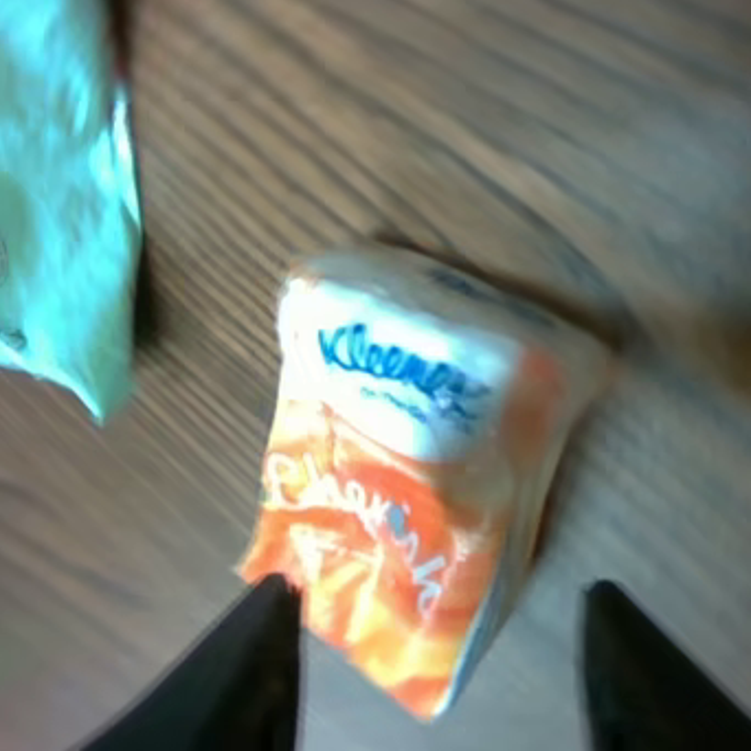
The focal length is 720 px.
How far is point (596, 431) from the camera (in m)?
0.130
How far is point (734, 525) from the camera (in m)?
0.124
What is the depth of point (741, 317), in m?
0.114
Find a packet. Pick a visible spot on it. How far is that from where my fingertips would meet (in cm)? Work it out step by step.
Where the fingertips would meet: pixel (457, 614), depth ≈ 9.5 cm
Packet: pixel (438, 378), depth ≈ 10.4 cm
Forward = object depth − fingertip depth = 10.4 − 9.5 = 0.9 cm
Right of the fingertips ≈ -0.3 cm
Down from the fingertips ≈ -3.1 cm
Total distance = √(forward² + right² + down²) = √(0.9² + (-0.3)² + (-3.1)²) = 3.2 cm
